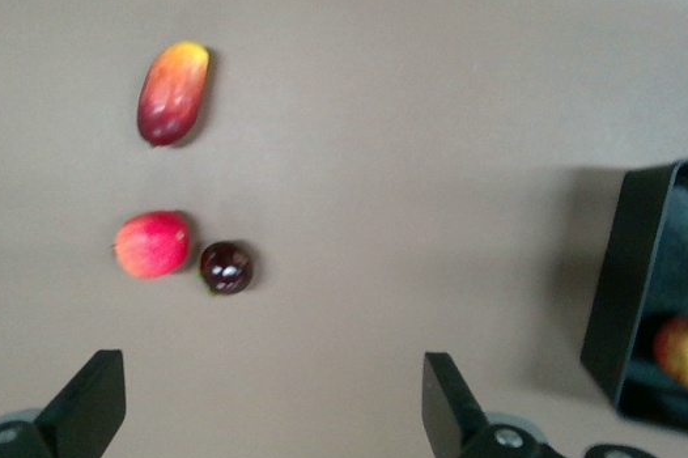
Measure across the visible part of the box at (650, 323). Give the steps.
Real span ≈ 24.1 cm
Endpoints: (650, 168), (650, 420)
Span in the image = 420 − 168 = 252 px
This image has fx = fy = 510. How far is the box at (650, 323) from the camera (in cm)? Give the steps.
Distance from the camera = focal length × real span / span in the image = 510 × 24.1 / 252 = 48.8 cm
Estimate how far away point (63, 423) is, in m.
0.115
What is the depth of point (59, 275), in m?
0.626
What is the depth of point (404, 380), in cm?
57.5
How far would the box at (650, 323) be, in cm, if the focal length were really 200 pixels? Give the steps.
Distance from the camera = focal length × real span / span in the image = 200 × 24.1 / 252 = 19.1 cm
